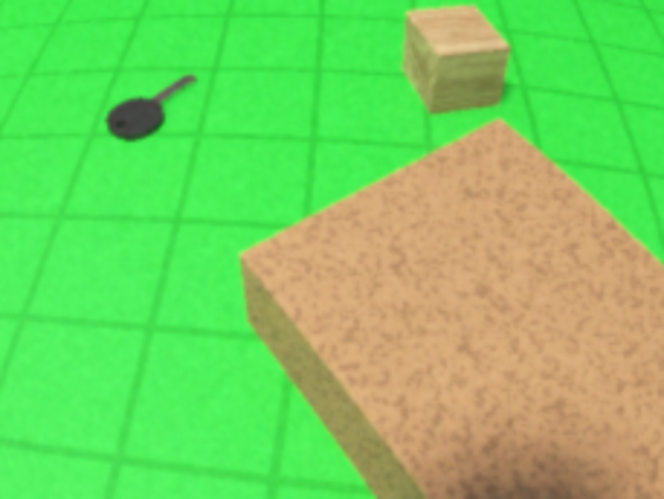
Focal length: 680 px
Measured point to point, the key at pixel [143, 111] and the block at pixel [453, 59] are 119 mm apart.
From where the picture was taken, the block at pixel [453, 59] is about 241 mm away.
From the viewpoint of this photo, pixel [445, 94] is 253 mm away.
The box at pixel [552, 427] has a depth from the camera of 147 mm.
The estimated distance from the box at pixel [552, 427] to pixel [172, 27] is 241 mm.
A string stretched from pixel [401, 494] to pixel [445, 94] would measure 157 mm.
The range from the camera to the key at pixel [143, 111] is 254 mm.
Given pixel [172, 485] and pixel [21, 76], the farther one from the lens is pixel [21, 76].
